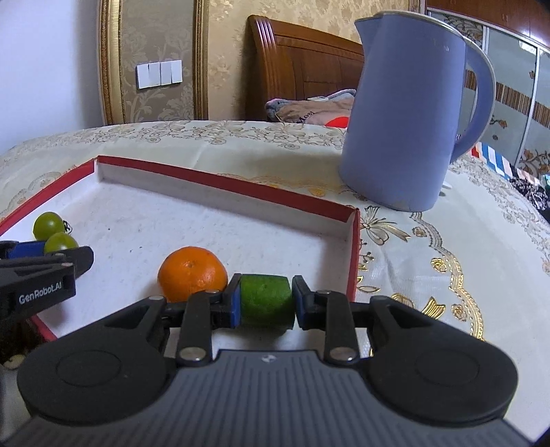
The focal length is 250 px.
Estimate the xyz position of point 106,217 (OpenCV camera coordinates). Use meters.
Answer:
(-0.168, -0.001, 0.228)

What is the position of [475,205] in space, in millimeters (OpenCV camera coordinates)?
(321, -18, 299)

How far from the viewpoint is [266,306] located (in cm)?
12.0

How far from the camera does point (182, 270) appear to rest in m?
0.137

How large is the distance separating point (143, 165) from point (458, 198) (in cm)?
43.3

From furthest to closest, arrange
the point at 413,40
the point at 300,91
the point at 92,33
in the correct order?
1. the point at 300,91
2. the point at 92,33
3. the point at 413,40

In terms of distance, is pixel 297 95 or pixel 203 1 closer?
pixel 203 1

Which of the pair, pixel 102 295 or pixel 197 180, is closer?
pixel 102 295

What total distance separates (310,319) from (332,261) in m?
0.109

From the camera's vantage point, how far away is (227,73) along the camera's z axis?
38.33 inches

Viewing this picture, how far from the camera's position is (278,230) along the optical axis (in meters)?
0.225

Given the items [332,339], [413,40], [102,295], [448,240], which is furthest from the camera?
[448,240]

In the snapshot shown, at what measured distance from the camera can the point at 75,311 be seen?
139 mm

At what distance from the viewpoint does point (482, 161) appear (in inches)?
19.87

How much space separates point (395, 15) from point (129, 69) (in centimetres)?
82.7

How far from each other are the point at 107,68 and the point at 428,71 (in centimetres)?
86.5

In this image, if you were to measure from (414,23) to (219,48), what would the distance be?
937 millimetres

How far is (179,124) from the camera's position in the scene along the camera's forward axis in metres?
0.488

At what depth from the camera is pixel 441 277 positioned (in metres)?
0.186

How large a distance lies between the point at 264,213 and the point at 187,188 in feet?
0.277

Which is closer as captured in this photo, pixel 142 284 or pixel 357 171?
pixel 142 284

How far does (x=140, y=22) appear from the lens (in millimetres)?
595

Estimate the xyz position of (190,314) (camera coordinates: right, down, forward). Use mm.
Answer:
(-25, 32, 77)
